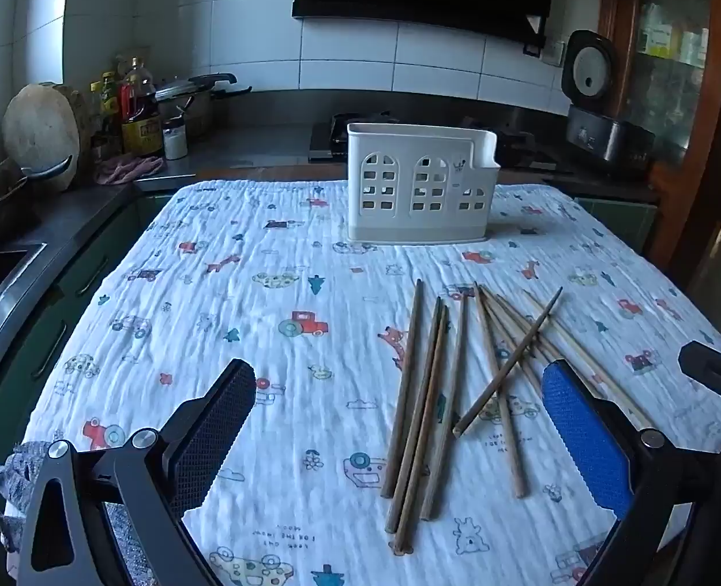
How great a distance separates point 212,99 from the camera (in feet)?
3.107

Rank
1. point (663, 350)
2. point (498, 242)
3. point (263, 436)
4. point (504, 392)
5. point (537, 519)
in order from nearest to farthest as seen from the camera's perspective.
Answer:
point (537, 519), point (263, 436), point (504, 392), point (663, 350), point (498, 242)

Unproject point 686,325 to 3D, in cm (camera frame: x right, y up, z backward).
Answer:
(41.4, -5.4, -31.2)

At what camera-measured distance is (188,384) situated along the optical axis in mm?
264

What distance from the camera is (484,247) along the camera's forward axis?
45.3 cm

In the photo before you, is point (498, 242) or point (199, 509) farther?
point (498, 242)

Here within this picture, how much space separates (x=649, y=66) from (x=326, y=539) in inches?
62.09

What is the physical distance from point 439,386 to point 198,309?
0.798 ft

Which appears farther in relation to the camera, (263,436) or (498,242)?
(498,242)

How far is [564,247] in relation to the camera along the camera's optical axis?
468mm

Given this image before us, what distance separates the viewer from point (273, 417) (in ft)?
0.812

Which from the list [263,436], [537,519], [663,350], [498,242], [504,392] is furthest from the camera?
[498,242]

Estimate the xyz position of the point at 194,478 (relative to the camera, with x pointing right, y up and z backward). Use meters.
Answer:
(-0.041, -0.045, -0.071)

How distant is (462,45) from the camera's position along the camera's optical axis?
1.000 m

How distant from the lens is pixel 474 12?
2.878 feet

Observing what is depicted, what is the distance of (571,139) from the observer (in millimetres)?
979

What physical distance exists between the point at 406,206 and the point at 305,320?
0.193 metres

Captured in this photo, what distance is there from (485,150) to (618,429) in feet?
1.467

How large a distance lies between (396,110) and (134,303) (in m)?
1.087

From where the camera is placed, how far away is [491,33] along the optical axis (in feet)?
3.019

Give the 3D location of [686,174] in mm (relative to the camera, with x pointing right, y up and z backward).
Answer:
(1030, 359, -726)

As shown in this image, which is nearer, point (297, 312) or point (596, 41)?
point (297, 312)

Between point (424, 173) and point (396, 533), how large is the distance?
364mm
